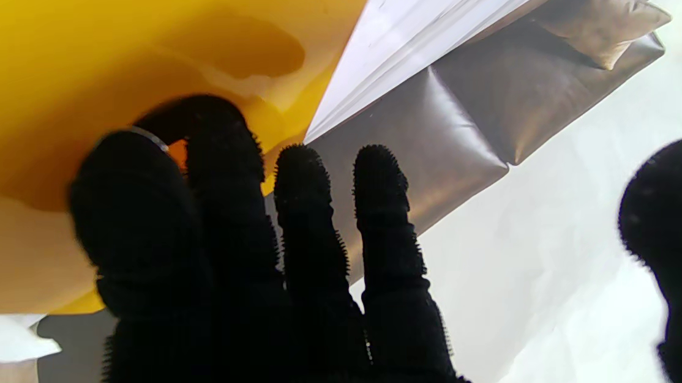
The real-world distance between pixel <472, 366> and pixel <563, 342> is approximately 5 inches.
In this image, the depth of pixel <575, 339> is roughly 17 inches.
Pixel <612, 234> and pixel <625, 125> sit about 7 inches from each other.
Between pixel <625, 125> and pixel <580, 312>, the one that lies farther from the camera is pixel <625, 125>.
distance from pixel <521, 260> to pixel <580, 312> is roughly 4 inches
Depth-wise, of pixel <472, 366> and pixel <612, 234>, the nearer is pixel <472, 366>.
